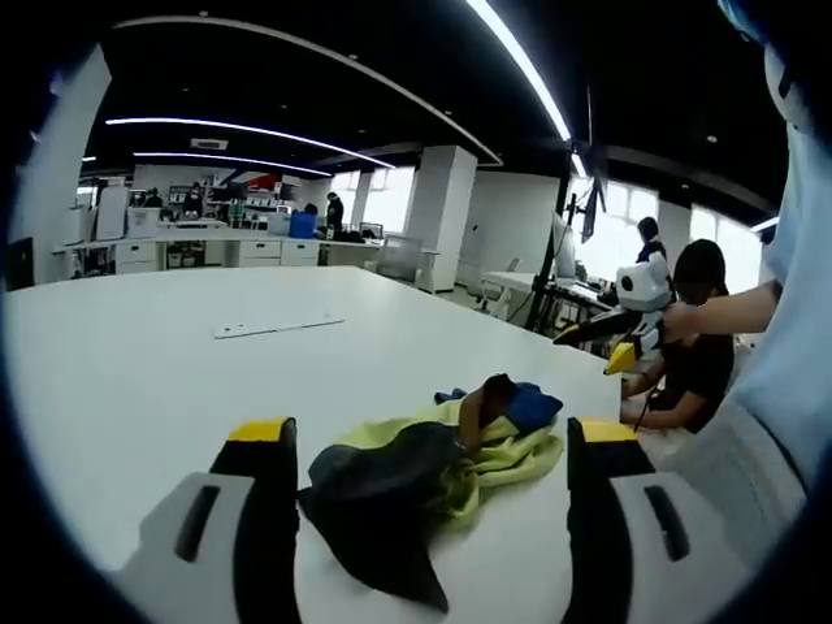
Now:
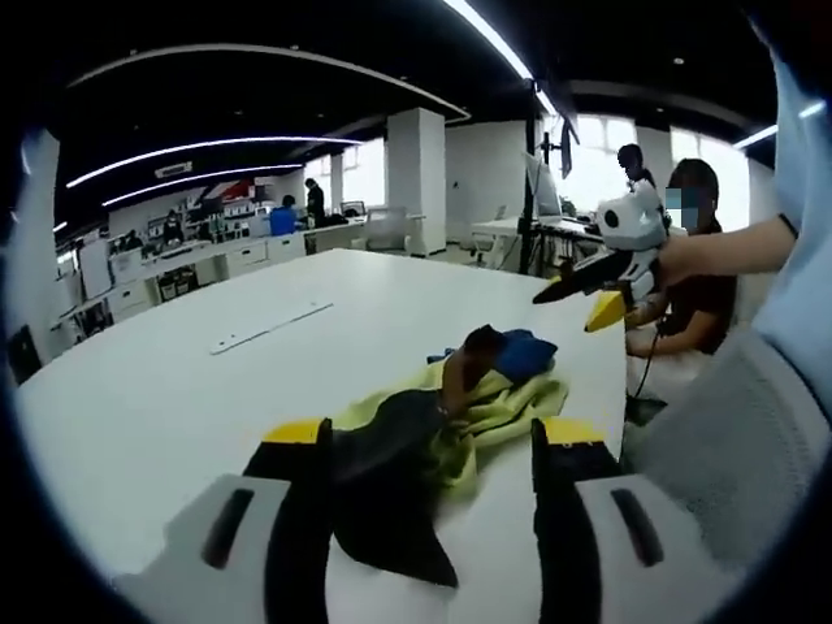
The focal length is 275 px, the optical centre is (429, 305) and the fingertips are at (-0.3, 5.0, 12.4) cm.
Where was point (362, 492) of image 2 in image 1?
[373, 510]
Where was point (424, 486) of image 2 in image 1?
[424, 514]
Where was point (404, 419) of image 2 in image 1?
[425, 448]
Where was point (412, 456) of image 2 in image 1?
[425, 484]
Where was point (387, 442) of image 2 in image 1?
[405, 467]
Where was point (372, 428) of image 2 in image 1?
[389, 451]
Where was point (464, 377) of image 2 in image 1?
[479, 418]
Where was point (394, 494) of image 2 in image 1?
[400, 517]
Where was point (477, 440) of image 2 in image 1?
[480, 478]
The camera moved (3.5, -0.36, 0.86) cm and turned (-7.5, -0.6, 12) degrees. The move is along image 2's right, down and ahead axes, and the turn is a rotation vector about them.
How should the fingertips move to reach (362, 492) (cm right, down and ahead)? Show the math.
Match in image 1: (373, 510)
Lens distortion: too large to triangulate
Estimated depth: about 14.1 cm
Right of the camera: about -4.3 cm
Down from the camera: about 11.9 cm
From the fingertips = (right, down, depth) - fingertips = (-4.3, 11.9, 14.1) - (-0.3, 5.0, 12.4) = (-4.0, 6.9, 1.7) cm
Between the fingers? no
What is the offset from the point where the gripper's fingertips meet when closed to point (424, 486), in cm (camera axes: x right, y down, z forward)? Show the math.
Match in image 1: (424, 514)
Lens distortion: too large to triangulate
Estimated depth: about 18.0 cm
Right of the camera: about -0.4 cm
Down from the camera: about 14.1 cm
From the fingertips = (right, down, depth) - fingertips = (-0.4, 14.1, 18.0) - (-0.3, 5.0, 12.4) = (-0.1, 9.1, 5.6) cm
Between the fingers? no
